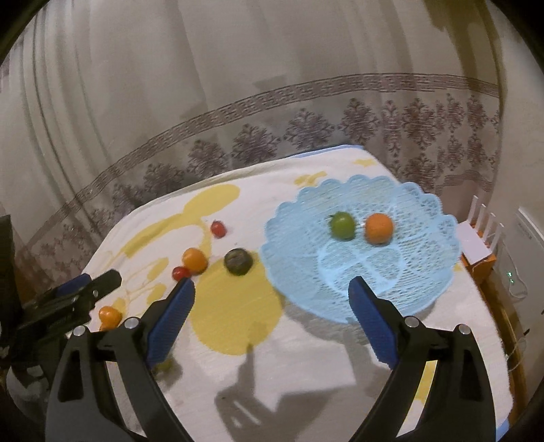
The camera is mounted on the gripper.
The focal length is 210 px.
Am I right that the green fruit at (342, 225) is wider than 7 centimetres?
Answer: No.
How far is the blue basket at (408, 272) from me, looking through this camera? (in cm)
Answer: Approx. 18.9 centimetres.
